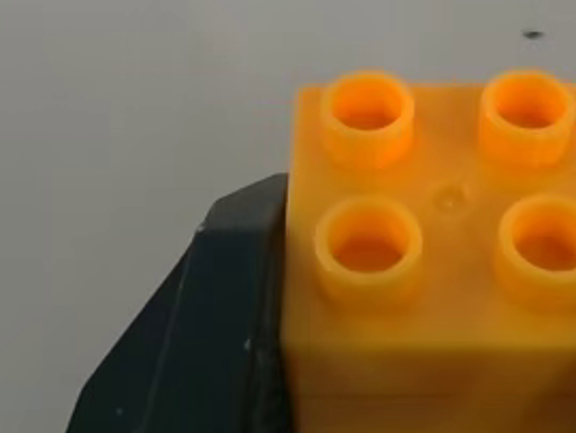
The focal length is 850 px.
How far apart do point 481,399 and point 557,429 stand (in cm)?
1.1

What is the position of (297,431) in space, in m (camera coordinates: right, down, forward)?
(0.001, 0.021, 0.087)

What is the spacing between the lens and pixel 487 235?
0.258ft

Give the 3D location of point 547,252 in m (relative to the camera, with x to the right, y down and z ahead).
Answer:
(0.024, 0.003, 0.077)

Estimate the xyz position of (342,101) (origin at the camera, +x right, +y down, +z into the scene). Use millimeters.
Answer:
(6, -12, 88)

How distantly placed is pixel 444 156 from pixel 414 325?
2.0cm

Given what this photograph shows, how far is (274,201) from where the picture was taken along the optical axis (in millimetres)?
84

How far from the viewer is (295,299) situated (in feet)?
0.25

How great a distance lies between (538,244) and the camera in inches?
3.04

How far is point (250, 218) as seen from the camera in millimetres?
80

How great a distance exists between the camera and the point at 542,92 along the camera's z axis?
0.278 feet

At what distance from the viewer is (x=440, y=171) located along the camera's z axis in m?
0.08

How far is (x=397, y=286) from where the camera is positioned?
72mm

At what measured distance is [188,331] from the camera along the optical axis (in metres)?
0.07
